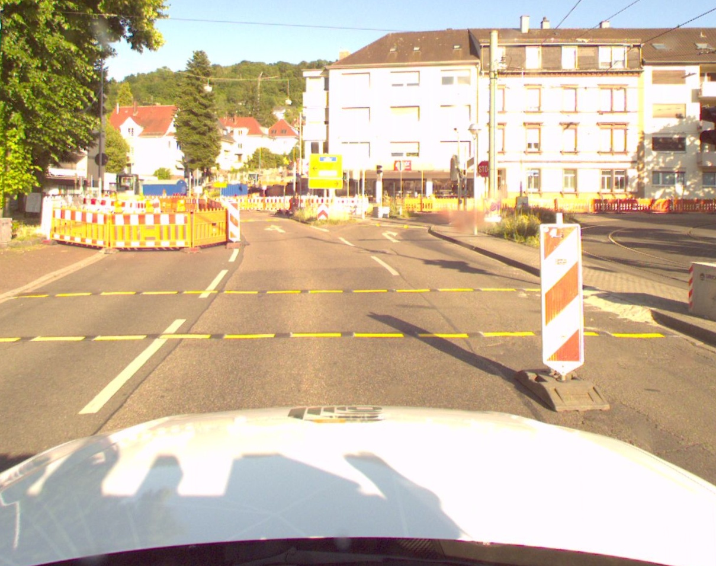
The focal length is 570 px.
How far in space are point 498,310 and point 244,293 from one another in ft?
12.3

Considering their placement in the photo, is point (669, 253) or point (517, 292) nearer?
point (517, 292)

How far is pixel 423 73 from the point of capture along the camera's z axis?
4664 centimetres

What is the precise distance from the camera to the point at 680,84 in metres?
46.2

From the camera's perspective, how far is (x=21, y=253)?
13.6 meters

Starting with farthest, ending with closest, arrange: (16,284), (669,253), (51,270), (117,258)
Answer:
1. (669,253)
2. (117,258)
3. (51,270)
4. (16,284)

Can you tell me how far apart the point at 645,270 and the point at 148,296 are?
984 centimetres

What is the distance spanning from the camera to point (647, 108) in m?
46.5

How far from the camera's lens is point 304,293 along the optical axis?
886cm

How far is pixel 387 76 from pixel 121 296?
42.7m

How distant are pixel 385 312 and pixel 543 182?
43501 mm

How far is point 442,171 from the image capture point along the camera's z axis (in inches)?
1819

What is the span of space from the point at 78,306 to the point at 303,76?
44865 millimetres

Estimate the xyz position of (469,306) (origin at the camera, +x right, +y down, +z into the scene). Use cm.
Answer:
(145, 28, 784)

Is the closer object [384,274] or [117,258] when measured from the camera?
[384,274]

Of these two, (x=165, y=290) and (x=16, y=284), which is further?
(x=16, y=284)

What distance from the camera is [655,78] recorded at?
46217 millimetres

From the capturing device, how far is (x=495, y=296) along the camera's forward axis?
8.52m

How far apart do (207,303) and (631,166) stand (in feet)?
154

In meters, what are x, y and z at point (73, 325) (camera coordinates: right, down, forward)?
(-3.34, 0.47, 6.72)

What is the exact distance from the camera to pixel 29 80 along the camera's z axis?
1461 cm

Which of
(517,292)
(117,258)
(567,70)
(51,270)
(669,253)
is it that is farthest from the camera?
(567,70)

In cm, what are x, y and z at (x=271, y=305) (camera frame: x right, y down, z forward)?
(-119, 28, 790)
